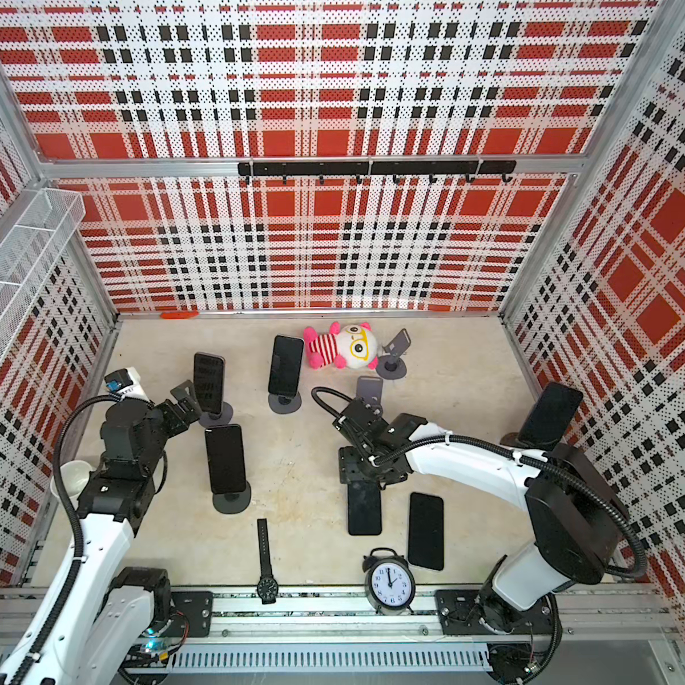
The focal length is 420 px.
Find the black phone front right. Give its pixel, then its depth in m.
(425, 515), 0.855 m
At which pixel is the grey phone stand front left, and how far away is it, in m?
(224, 502), 0.883 m
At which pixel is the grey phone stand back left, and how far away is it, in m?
(225, 418), 1.013 m
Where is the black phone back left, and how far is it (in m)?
(209, 369), 0.924 m
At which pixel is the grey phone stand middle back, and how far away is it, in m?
(279, 403), 1.038 m
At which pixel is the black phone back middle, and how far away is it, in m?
(287, 355), 0.946 m
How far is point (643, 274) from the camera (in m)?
0.79
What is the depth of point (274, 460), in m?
0.95
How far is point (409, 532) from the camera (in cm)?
83.4
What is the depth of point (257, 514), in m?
0.87
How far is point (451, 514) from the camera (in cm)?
86.2
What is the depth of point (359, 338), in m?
1.07
